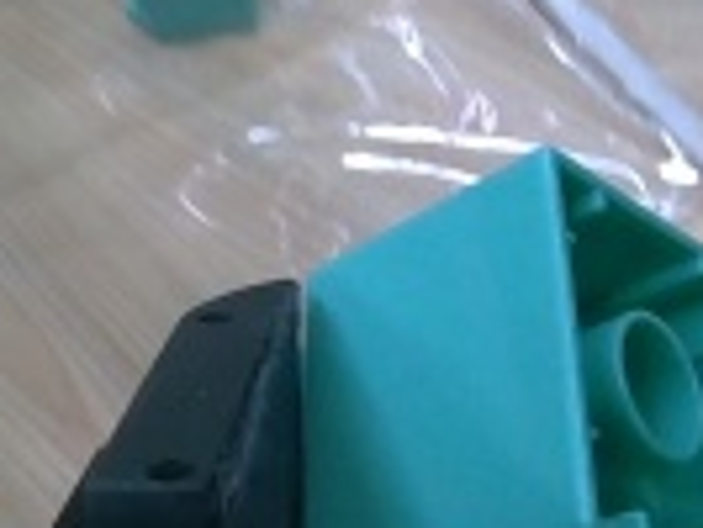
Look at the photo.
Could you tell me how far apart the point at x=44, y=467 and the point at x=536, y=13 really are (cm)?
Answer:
16.8 centimetres or so.
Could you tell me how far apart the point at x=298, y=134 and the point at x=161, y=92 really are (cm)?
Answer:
4.2 centimetres or so.
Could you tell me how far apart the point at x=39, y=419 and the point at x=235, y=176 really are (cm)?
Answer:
7.5 centimetres or so.
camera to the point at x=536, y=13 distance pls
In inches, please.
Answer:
Roughly 12.0 inches.
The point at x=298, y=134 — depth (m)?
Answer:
Roughly 0.296 metres from the viewpoint.
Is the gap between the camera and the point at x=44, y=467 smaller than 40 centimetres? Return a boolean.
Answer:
True
